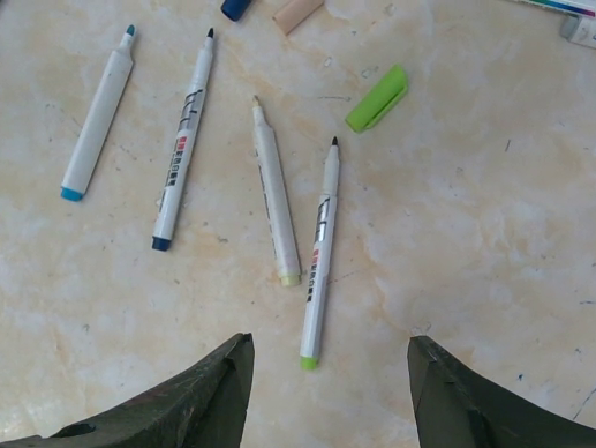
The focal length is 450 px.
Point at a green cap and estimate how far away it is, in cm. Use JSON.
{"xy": [391, 89], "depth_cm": 25.5}
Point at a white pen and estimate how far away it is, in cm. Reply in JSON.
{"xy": [198, 87], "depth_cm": 26.3}
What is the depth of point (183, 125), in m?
0.26
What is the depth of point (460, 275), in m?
0.26
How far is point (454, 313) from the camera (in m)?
0.26
